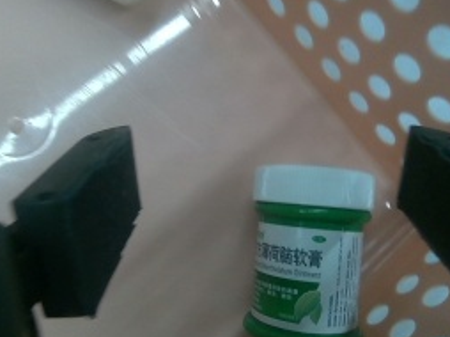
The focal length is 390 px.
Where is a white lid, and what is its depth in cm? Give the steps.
Location: (314, 187)
Edges: (255, 180), (375, 191)
Span in the image = √((375 − 255)² + (191 − 180)²) = 121 px
Real span ≈ 3.8 cm
Distance = focal length × real span ÷ span in the image = 390 × 3.8 ÷ 121 = 12.2 cm
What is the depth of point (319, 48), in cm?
13.2
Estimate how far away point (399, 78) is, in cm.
11.1
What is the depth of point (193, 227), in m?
0.146
